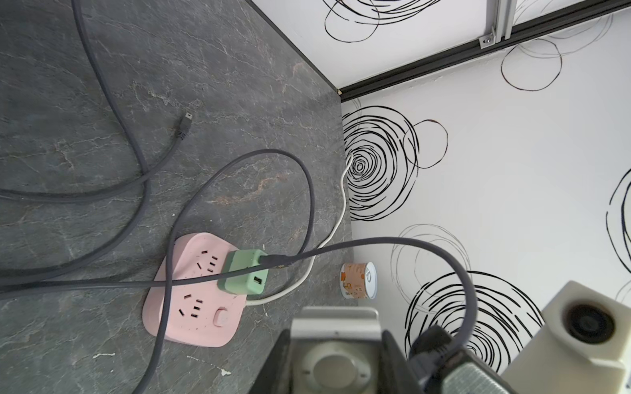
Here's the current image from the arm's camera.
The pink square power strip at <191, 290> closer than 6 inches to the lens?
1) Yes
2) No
2
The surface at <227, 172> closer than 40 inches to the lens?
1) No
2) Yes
2
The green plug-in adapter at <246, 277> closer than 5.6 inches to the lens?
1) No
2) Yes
1
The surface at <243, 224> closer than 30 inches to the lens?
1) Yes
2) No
1
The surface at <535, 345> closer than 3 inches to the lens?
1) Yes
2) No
2
